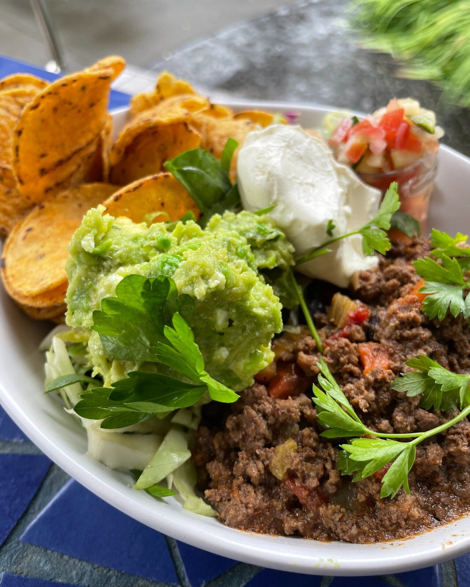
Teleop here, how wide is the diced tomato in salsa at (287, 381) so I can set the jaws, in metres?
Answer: 0.015 meters
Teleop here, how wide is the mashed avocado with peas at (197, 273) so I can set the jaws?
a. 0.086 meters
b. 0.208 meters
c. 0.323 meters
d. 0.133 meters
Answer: a
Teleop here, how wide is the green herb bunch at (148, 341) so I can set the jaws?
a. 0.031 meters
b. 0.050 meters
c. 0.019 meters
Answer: b
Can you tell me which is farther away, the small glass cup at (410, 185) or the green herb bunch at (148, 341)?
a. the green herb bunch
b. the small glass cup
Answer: b
